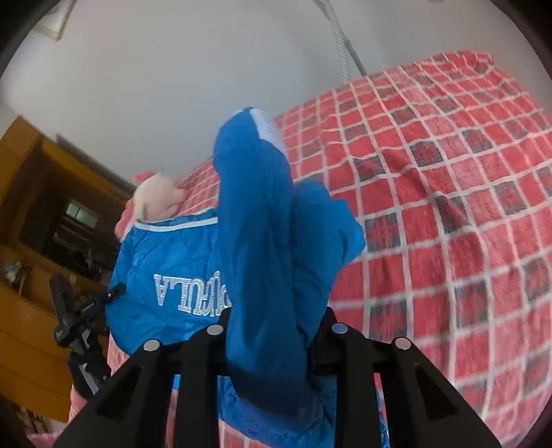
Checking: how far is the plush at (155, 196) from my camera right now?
approximately 57.8 cm
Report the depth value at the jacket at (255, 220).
approximately 7.6 cm
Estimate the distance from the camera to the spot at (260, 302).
approximately 6.9 cm
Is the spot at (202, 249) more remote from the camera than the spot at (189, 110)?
no
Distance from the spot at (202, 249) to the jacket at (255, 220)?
approximately 24.0 cm
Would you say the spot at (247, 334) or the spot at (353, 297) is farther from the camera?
the spot at (353, 297)
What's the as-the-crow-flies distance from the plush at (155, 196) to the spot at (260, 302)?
approximately 64.5 cm
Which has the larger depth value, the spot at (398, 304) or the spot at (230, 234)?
the spot at (398, 304)
